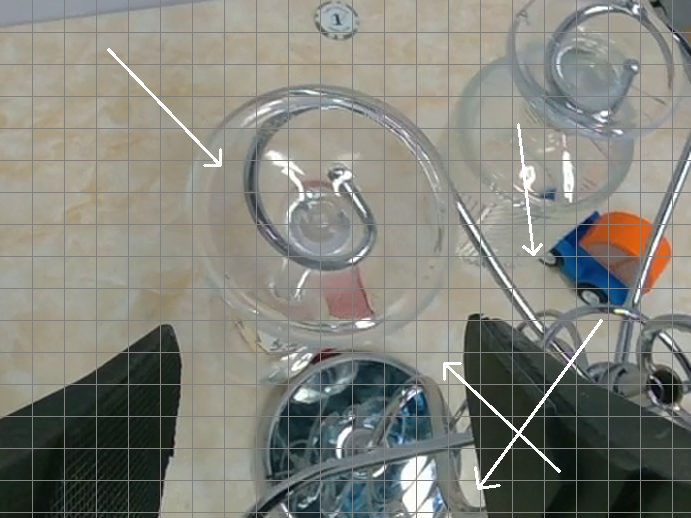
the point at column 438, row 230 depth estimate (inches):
7.4
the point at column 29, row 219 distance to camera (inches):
19.7
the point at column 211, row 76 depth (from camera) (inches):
22.5
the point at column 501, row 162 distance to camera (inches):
9.8
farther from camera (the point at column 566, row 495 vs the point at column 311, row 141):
point at column 311, row 141
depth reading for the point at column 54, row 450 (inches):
3.2
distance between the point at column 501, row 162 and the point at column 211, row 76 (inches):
15.1
